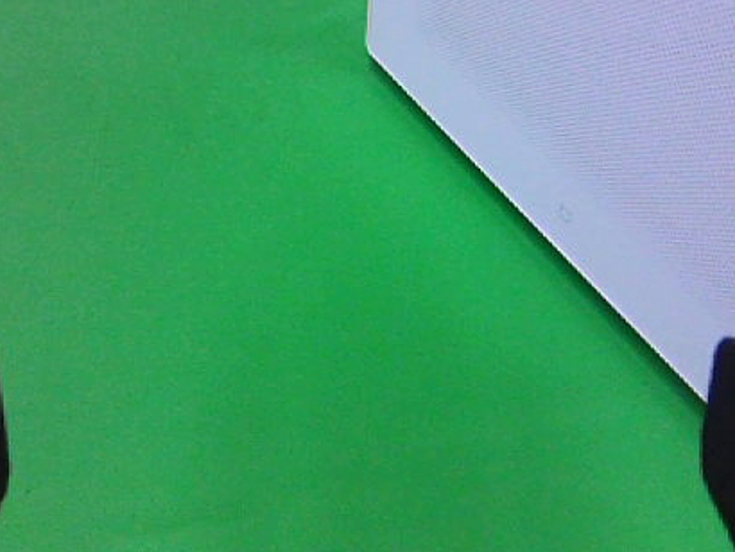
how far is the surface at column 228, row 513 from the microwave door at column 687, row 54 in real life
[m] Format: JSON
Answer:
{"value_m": 0.26}
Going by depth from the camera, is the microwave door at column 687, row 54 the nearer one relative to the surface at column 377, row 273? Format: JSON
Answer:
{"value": true}
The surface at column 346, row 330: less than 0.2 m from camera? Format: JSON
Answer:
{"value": false}
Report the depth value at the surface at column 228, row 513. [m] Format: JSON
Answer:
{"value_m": 0.38}
